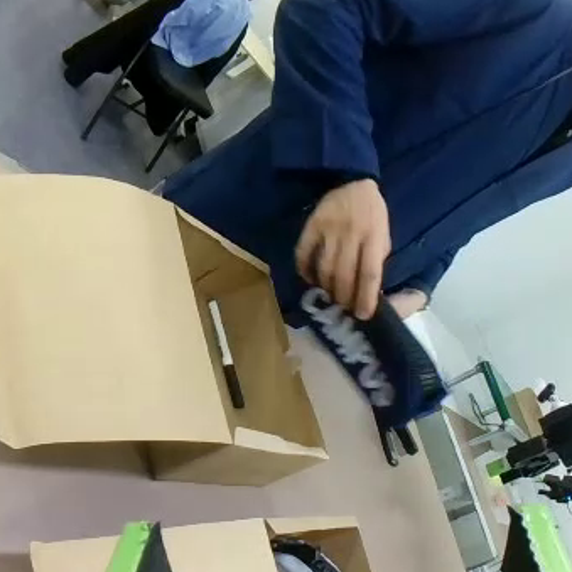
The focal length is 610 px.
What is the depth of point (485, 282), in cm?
352.5
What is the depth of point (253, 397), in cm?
68.5
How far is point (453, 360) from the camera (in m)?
2.239
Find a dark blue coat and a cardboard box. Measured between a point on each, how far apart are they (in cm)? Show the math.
Dark blue coat: at (405, 56), depth ~ 67.5 cm
Cardboard box: at (102, 275), depth ~ 44.5 cm
Difference across the image ~ 40.3 cm
Depth difference = 67.5 - 44.5 = 23.0 cm
Total distance = sqrt(difference across the image**2 + depth difference**2) = sqrt(40.3**2 + 23.0**2) = 46.4 cm
